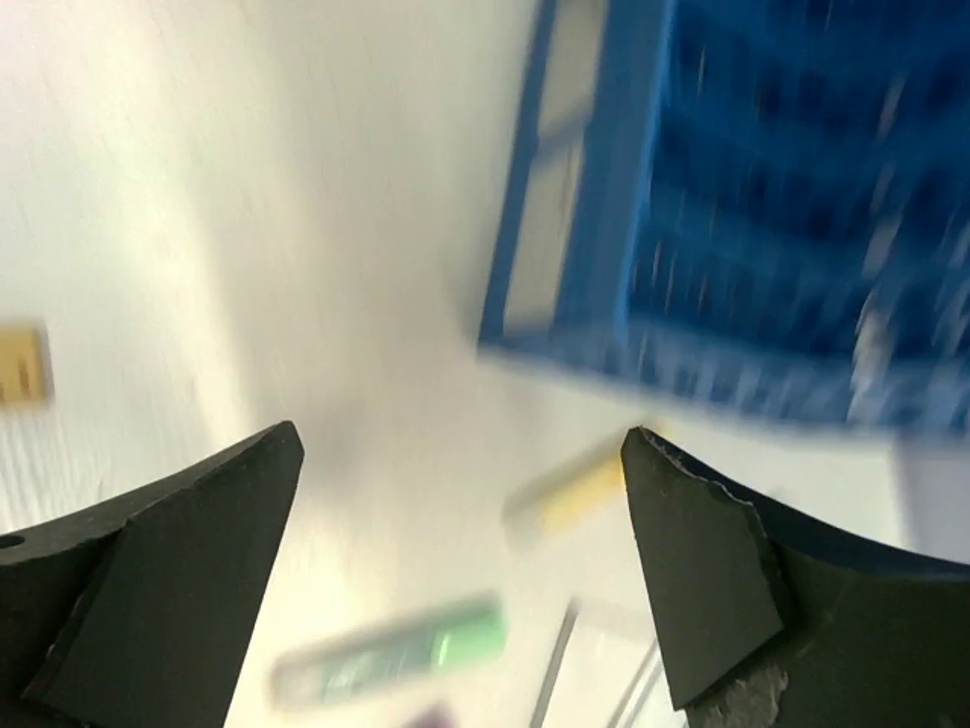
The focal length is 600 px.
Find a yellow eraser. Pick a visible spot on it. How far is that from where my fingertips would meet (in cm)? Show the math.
Where the fingertips would meet: pixel (460, 439), depth ~ 14.9 cm
Yellow eraser: pixel (21, 342), depth ~ 24.3 cm
Ahead = object depth - fingertip depth = 24.3 - 14.9 = 9.4 cm
Right of the fingertips ~ -18.5 cm
Down from the fingertips ~ -2.9 cm
Total distance = sqrt(ahead**2 + right**2 + down**2) = sqrt(9.4**2 + (-18.5)**2 + (-2.9)**2) = 21.0 cm
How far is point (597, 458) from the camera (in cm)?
36.9
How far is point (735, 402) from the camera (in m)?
0.28
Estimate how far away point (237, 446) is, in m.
0.12
